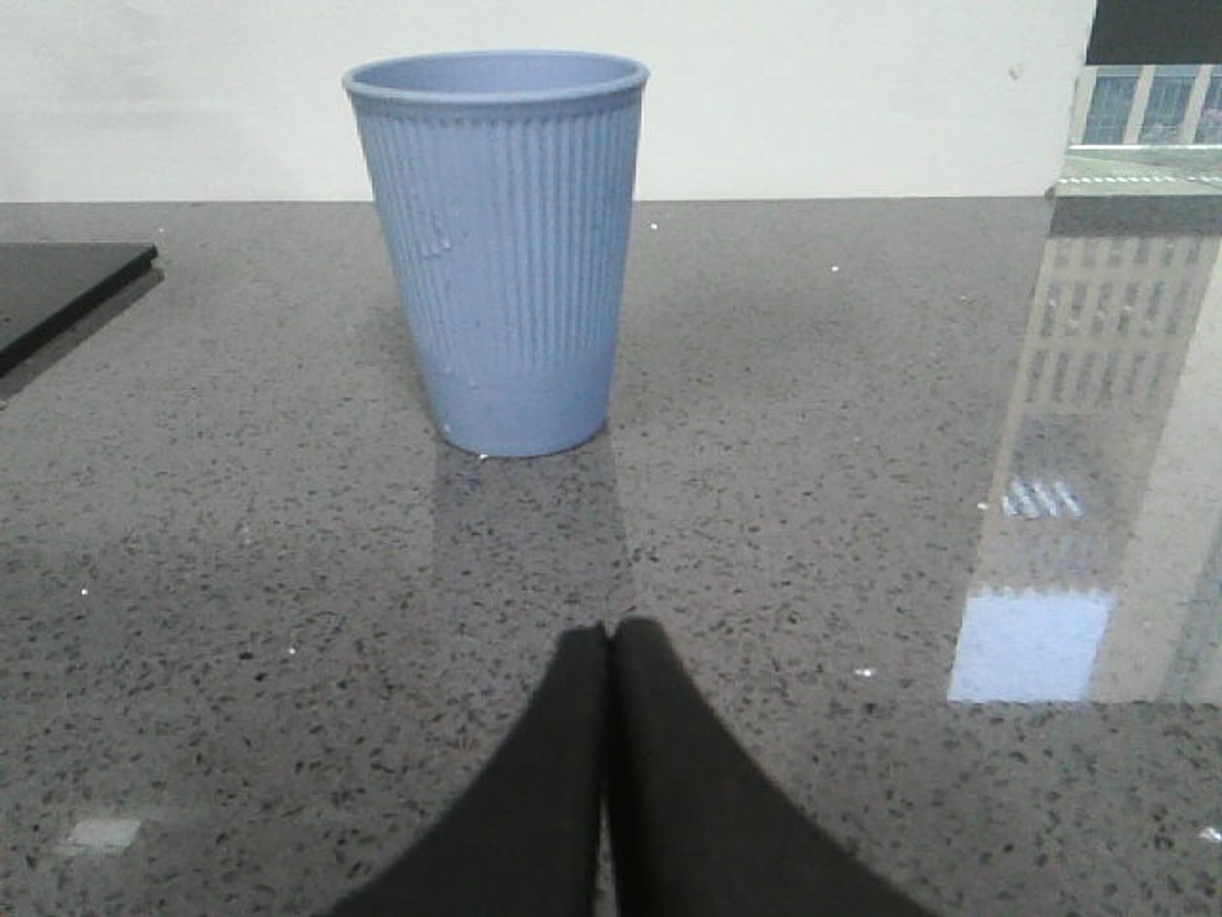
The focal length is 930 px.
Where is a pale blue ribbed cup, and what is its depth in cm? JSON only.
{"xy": [501, 251], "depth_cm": 24.2}
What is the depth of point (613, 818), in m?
0.095
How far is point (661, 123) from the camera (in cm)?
53.9
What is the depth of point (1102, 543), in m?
0.247
